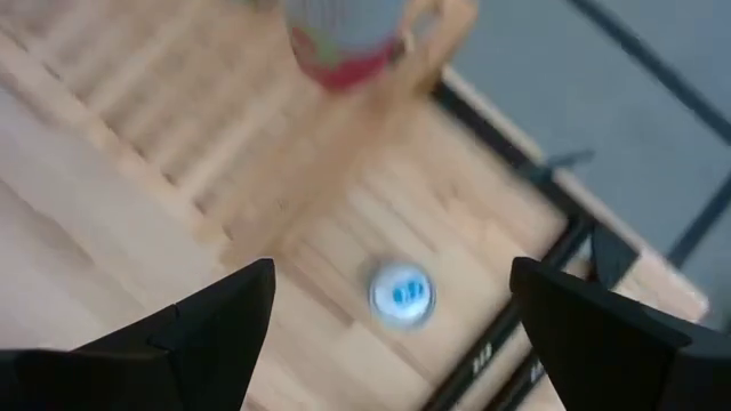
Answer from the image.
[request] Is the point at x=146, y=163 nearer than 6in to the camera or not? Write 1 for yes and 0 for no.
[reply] 0
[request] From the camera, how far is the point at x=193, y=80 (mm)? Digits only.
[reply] 259
